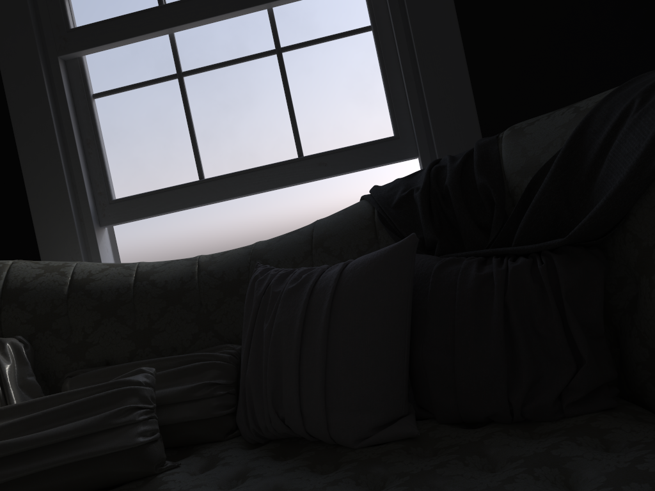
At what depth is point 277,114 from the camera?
234cm

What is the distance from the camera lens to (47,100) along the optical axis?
2.32 metres

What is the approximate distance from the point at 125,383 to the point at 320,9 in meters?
1.67

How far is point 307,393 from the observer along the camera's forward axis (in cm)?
128

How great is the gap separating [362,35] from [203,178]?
87 centimetres

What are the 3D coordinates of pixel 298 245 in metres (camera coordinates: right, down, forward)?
(-0.09, -0.04, 1.76)

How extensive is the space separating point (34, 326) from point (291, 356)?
3.00ft

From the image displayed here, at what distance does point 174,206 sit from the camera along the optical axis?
2.37 metres

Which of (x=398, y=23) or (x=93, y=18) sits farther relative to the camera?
(x=93, y=18)

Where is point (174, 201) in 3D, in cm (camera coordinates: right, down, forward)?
(-64, -23, 237)

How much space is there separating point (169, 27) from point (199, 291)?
119 centimetres

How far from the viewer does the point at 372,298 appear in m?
1.29

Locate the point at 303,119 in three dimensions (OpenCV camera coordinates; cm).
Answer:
(-10, -57, 233)

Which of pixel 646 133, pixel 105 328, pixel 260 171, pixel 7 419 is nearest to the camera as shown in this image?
pixel 646 133

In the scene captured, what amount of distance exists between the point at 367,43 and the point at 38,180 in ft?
4.79

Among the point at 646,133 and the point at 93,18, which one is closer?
the point at 646,133

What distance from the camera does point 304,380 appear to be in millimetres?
1287

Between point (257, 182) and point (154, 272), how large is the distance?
2.20ft

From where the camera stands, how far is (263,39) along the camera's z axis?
2.34 meters

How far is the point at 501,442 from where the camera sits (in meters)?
1.09

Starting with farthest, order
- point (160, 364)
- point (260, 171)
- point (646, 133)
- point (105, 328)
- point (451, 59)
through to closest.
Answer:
1. point (260, 171)
2. point (451, 59)
3. point (105, 328)
4. point (160, 364)
5. point (646, 133)

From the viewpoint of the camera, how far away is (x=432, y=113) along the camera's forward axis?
2176mm

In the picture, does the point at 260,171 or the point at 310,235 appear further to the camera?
the point at 260,171
